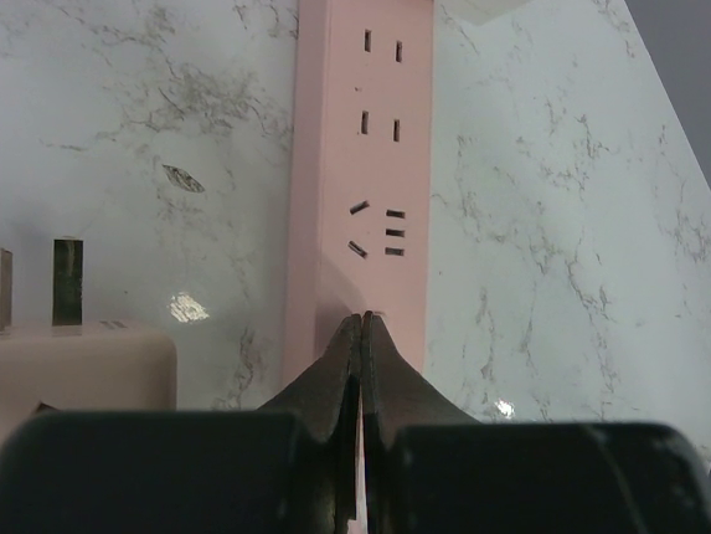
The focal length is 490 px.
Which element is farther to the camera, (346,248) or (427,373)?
(427,373)

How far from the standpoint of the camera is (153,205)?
15.2 centimetres

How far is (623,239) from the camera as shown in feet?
0.917

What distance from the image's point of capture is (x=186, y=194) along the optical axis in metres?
0.157

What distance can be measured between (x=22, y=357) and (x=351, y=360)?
0.201ft

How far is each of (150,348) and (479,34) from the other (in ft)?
0.669

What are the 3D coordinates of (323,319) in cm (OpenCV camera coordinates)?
(-1.0, 1.6, 14.9)

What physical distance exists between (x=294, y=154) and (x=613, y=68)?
0.219 m

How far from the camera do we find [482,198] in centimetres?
22.3

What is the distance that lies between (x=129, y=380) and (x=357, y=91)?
11.0 cm

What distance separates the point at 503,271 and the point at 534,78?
0.101 meters

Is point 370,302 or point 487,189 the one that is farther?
point 487,189

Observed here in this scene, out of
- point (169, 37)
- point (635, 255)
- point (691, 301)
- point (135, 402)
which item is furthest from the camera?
point (691, 301)

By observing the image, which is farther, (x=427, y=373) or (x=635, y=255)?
(x=635, y=255)

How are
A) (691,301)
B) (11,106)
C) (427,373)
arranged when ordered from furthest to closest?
(691,301)
(427,373)
(11,106)

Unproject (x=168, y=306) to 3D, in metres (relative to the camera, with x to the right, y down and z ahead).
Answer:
(-0.058, 0.012, 0.153)

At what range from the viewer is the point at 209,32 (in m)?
0.162

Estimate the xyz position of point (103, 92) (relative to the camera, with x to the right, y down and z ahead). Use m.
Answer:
(-0.075, -0.052, 0.146)

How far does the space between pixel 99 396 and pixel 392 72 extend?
0.131 m

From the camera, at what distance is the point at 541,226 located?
0.243 meters

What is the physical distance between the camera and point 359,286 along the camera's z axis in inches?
6.13

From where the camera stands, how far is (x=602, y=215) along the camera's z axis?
0.270 meters

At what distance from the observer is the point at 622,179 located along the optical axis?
28.1 cm
